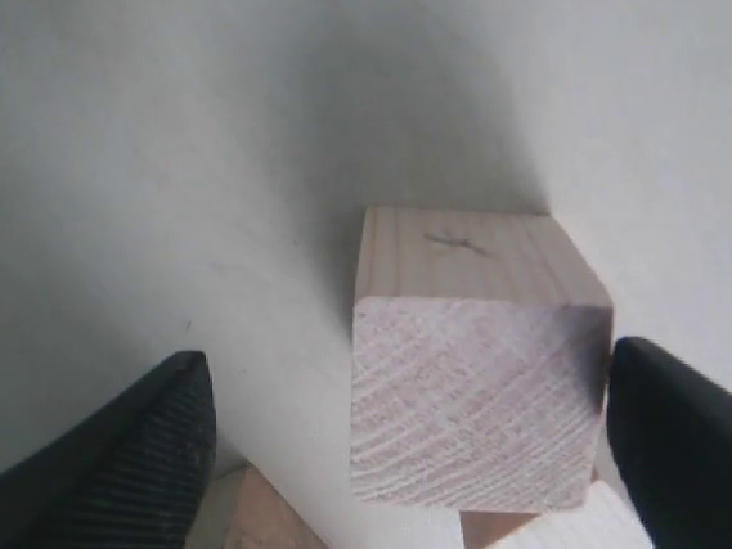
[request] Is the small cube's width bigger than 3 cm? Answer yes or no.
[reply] Yes
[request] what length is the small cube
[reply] Around 6.9 cm
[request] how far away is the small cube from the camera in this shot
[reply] Around 12.1 cm
